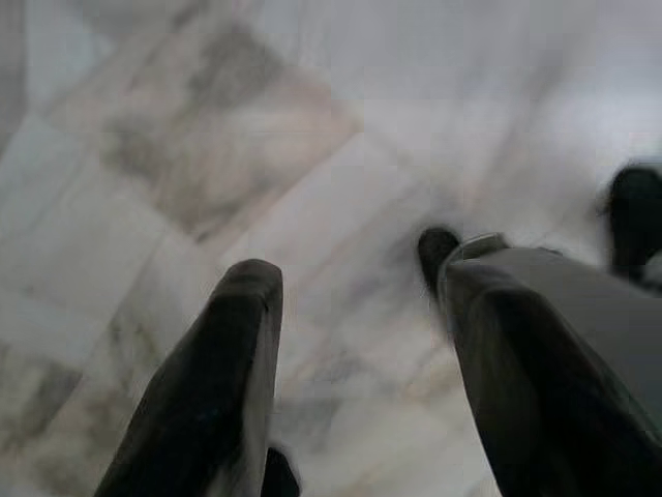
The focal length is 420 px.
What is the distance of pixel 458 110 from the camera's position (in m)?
0.59

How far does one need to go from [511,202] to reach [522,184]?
0.03m

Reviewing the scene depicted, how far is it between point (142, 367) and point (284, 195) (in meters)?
0.39

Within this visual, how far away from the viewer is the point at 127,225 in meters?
0.67

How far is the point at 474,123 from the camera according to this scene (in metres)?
0.59

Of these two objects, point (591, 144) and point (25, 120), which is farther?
point (25, 120)

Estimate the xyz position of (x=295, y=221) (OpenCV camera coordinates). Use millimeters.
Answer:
(-56, -41, 639)

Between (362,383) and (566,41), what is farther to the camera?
(362,383)

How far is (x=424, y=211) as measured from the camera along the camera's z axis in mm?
615

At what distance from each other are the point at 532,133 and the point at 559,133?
0.118 feet

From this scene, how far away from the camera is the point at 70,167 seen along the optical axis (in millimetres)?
668

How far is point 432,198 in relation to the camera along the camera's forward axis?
0.61 meters

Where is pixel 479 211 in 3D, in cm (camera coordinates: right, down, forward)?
(21.2, -5.2, 60.6)

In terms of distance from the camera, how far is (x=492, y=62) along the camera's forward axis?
570 millimetres

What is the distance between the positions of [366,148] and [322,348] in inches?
12.45

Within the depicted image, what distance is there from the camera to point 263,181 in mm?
633

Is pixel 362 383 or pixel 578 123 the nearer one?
pixel 578 123

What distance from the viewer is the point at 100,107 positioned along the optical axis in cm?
64.3

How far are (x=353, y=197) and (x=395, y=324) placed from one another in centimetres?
20.6

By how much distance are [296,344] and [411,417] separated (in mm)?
219

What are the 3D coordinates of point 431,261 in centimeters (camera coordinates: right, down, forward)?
(13.8, 1.9, 58.4)
